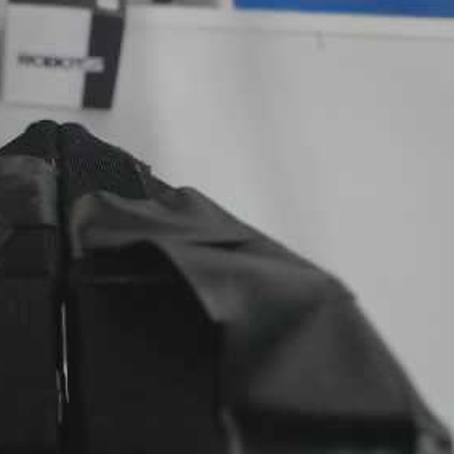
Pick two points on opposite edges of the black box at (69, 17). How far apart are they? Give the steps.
Physical span ≈ 4.6 cm
Endpoints: (8, 12), (123, 22)
Span in the image = √((123 - 8)² + (22 - 12)²) = 115 px
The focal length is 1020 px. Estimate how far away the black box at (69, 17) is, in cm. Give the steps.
Distance from the camera = focal length × physical span / span in the image = 1020 × 4.6 / 115 = 40.8 cm
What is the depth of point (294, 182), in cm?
42.9
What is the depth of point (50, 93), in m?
0.444
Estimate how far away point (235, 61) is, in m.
0.483
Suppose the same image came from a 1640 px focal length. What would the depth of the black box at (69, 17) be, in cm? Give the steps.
Distance from the camera = focal length × physical span / span in the image = 1640 × 4.6 / 115 = 65.6 cm
